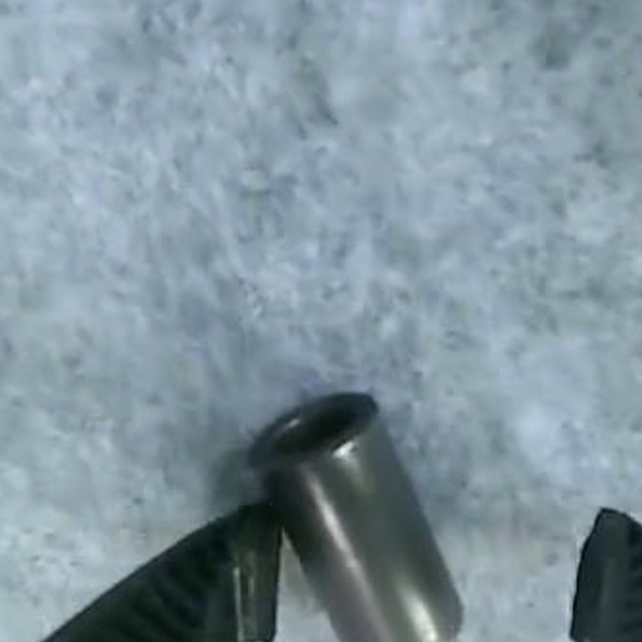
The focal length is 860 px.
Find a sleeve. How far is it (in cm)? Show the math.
Pixel: (346, 504)
Endpoints: (300, 563), (421, 508)
Apparent size = √((421 - 300)² + (563 - 508)²) = 133 px
Real size ≈ 1.8 cm
Distance from the camera = focal length · real size / apparent size = 860 · 1.8 / 133 = 11.6 cm
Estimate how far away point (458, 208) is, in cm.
11.3
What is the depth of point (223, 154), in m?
0.107
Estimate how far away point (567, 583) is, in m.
0.140
